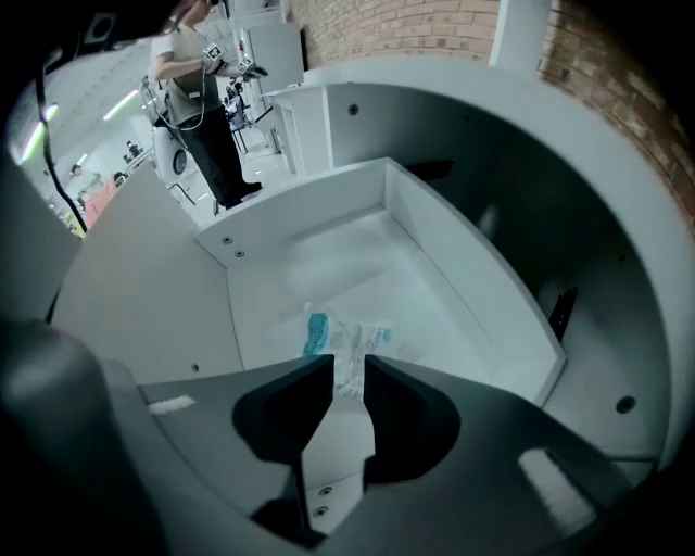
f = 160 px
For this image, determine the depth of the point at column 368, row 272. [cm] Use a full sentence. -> The z-distance from the camera to the point at column 368, row 272 is 21.8 cm.
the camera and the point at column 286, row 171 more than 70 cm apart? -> Yes.
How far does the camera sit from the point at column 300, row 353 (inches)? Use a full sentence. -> The camera sees the point at column 300, row 353 at a depth of 6.8 in.
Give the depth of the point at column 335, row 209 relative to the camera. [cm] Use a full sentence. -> Seen from the camera, the point at column 335, row 209 lies at a depth of 23.9 cm.
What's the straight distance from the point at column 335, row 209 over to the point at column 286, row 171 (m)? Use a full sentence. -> A string stretched from the point at column 335, row 209 to the point at column 286, row 171 would measure 1.668 m.
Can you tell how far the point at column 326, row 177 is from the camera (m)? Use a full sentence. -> The range from the camera to the point at column 326, row 177 is 0.192 m.
